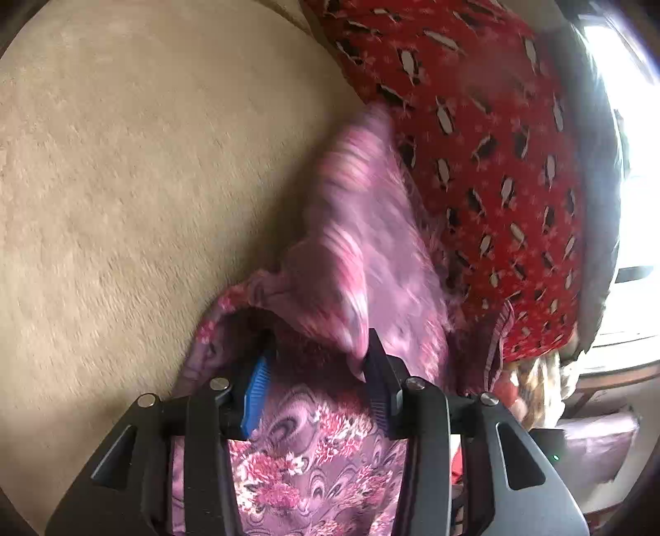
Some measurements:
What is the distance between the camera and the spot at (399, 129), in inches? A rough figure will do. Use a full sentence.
The spot at (399, 129) lies at roughly 9 inches from the camera.
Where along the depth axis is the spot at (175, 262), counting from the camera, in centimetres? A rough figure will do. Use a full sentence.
The spot at (175, 262) appears at a camera distance of 10 centimetres.
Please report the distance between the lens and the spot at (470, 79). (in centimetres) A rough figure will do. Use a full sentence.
The depth of the spot at (470, 79) is 16 centimetres.
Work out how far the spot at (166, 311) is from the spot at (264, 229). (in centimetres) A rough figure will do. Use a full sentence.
Between the spot at (166, 311) and the spot at (264, 229), the distance is 7 centimetres.
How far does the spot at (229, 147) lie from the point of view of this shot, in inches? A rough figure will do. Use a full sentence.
From where the picture was taken, the spot at (229, 147) is about 5 inches away.
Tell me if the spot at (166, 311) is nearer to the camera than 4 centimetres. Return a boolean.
False
